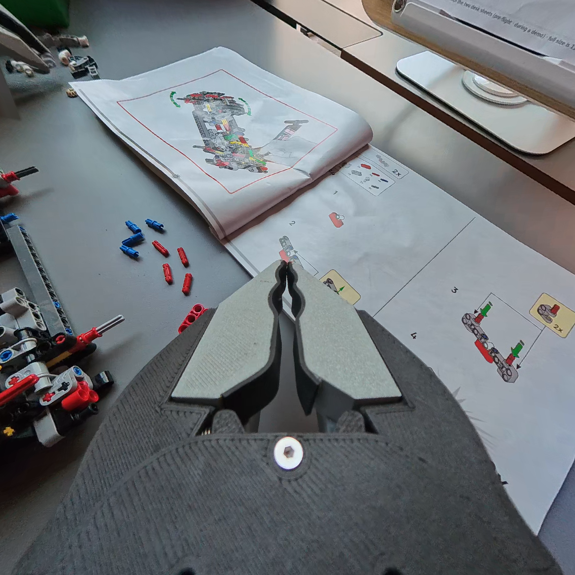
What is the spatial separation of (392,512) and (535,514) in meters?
0.17

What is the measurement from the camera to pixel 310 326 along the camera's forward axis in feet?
0.29

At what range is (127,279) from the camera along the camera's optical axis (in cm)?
17.8

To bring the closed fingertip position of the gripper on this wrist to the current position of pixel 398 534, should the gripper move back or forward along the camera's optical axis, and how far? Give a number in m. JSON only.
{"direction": "back", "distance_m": 0.113}

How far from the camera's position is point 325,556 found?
0.04 metres

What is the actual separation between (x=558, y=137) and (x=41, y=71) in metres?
0.60

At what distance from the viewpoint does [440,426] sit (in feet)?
0.19

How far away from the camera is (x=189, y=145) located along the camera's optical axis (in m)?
0.23

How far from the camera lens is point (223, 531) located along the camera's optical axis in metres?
0.04

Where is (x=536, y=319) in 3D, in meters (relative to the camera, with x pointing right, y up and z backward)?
(0.184, -0.024, -0.178)

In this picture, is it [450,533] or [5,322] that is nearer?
[450,533]

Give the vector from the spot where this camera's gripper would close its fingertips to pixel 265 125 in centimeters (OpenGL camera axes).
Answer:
(-2.2, 15.4, -9.7)

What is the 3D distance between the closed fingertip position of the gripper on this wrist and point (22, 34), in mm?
385

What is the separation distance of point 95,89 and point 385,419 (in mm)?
396

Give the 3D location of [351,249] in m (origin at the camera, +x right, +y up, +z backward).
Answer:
(0.052, 0.032, -0.198)

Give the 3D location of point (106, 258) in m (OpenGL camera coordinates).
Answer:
(-0.139, 0.022, -0.185)

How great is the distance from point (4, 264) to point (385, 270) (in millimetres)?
287

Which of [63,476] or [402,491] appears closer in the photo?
[402,491]

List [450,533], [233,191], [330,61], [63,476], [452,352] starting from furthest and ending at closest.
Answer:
1. [330,61]
2. [233,191]
3. [452,352]
4. [63,476]
5. [450,533]

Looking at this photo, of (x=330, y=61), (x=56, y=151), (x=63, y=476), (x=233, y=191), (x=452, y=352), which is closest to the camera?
(x=63, y=476)

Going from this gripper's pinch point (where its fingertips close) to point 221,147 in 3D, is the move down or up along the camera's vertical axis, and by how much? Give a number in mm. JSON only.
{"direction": "up", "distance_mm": 118}

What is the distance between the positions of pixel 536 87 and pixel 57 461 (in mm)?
399

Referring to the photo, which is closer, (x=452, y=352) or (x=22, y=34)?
(x=452, y=352)

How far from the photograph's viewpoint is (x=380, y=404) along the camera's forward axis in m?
0.06

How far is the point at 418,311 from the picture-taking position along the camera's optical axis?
0.18 metres

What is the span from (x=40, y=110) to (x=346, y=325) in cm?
38.6

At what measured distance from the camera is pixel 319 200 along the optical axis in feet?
0.72
